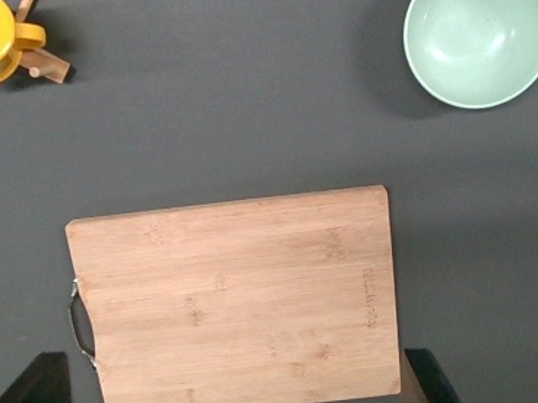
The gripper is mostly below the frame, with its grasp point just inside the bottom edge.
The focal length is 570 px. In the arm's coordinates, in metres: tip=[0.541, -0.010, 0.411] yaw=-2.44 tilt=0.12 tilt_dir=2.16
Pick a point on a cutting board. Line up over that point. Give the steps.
Cutting board: at (244, 304)
Going straight down, the gripper lands at: (268, 147)
Gap right in the image ≈ -0.029 m
Gap up in the image ≈ -0.167 m
Image right, in the arm's axes = (cos(yaw), sin(yaw)) = (cos(-2.44), sin(-2.44)) = (-0.764, -0.645)
Image up, in the arm's axes = (-sin(yaw), cos(yaw)) = (0.645, -0.764)
Move = gap right × image right + gap up × image up = -0.029 × (-0.764, -0.645) + (-0.167) × (0.645, -0.764) = (-0.086, 0.146) m
Goal = tip + move = (0.541, -0.010) + (-0.086, 0.146) = (0.455, 0.136) m
Length of the move = √((-0.086)² + 0.146²) = 0.169 m
Lined up before moving (within 0.02 m)? 0.169 ≥ 0.02, so no
